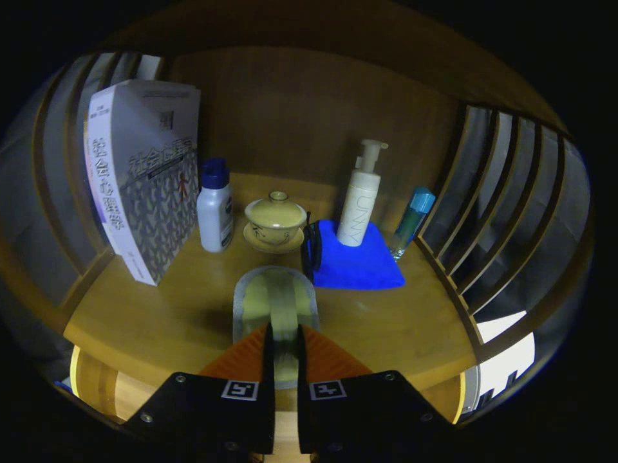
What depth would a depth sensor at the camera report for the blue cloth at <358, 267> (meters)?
Roughly 0.268m from the viewpoint.

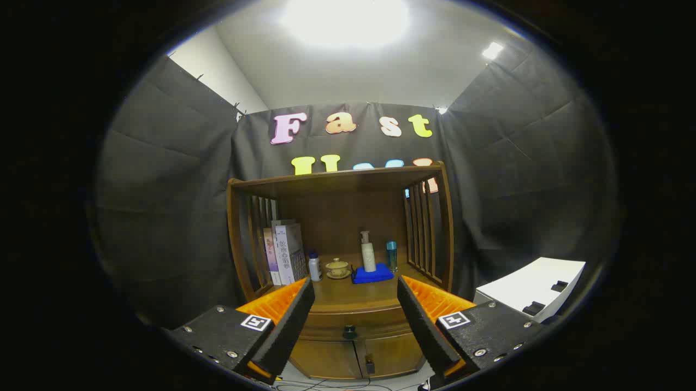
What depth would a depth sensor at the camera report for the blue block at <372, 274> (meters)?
Roughly 0.549m from the viewpoint.

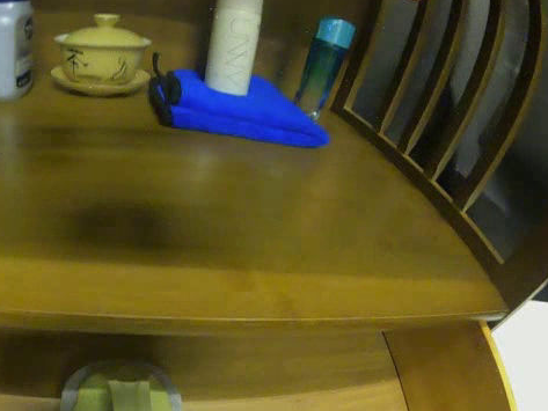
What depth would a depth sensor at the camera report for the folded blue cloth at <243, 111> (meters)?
Roughly 0.295m from the viewpoint.

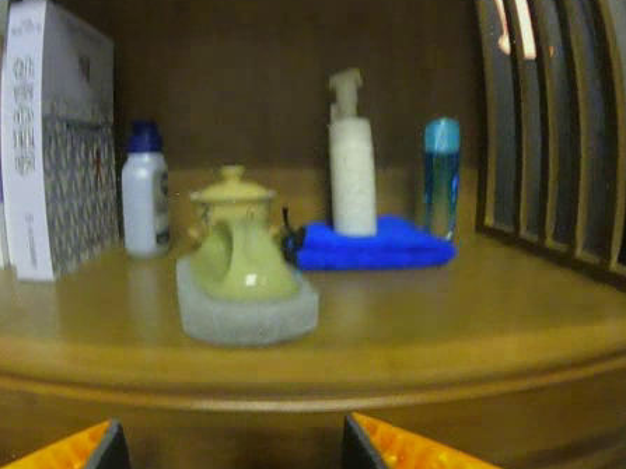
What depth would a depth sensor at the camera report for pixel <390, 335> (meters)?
Roughly 0.235m from the viewpoint.

